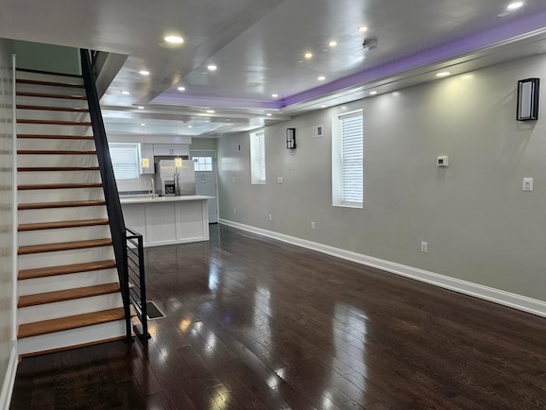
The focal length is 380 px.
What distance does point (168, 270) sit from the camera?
18.3ft

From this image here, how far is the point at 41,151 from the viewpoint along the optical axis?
414 cm

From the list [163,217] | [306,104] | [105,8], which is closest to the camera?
[105,8]

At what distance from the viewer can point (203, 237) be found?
789cm

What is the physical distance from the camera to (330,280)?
16.3 ft

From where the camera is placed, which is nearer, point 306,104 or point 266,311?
point 266,311

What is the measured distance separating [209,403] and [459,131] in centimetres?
382

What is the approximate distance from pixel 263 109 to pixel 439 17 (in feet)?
12.3

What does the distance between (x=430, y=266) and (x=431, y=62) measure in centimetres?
243

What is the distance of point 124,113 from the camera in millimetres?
6116

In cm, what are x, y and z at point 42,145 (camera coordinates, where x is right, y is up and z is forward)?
(-263, 67, 431)

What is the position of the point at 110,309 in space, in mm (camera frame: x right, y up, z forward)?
(-1461, -942, 3392)

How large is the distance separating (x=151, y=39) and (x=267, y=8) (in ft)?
3.43

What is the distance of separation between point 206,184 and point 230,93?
5.01 meters

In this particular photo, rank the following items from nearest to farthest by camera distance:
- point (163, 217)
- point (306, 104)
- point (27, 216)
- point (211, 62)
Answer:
point (27, 216) → point (211, 62) → point (306, 104) → point (163, 217)

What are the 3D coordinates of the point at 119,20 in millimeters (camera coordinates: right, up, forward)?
(-1041, 1251, 2575)

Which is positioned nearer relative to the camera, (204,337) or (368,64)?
(204,337)

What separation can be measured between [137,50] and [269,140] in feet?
16.6

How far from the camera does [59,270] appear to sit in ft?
11.0

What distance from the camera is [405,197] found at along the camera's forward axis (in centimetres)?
506

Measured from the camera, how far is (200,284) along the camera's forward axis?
485 cm

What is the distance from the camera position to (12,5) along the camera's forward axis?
2.30 metres

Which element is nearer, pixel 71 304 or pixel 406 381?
pixel 406 381
